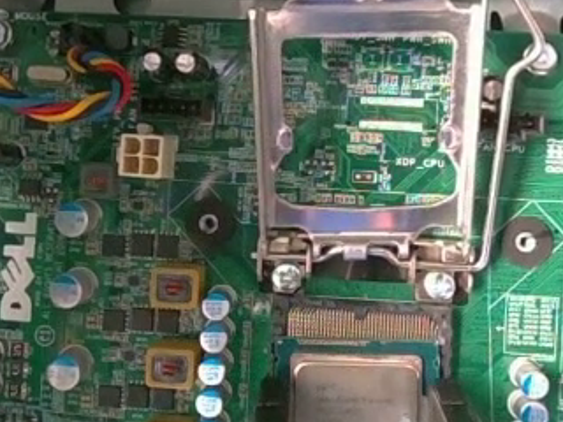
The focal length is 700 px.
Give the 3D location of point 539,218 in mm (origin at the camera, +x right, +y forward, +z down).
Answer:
(60, 161, 2)

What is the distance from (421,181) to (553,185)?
0.031 m

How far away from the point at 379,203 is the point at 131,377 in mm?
73

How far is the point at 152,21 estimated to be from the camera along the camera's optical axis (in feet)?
0.547

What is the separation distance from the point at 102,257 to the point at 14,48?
5.6 cm

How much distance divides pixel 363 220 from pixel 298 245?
0.016m

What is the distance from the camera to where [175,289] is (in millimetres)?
163

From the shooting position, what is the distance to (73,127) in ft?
0.558

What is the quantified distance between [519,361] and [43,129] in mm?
127

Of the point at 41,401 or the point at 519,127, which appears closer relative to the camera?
the point at 519,127

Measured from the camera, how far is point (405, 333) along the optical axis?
0.164 meters

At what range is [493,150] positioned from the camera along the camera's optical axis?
160 millimetres

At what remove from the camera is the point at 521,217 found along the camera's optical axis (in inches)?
6.34

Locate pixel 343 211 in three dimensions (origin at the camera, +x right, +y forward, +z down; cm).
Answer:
(1.4, 16.0, 0.0)

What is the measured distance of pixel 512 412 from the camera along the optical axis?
165mm

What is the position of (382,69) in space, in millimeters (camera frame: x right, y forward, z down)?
(24, 163, -34)

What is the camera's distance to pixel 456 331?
0.542 feet

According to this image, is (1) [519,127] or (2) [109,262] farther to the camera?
(2) [109,262]

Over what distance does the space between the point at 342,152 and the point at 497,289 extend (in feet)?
0.159

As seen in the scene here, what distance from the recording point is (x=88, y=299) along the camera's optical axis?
17.3 cm
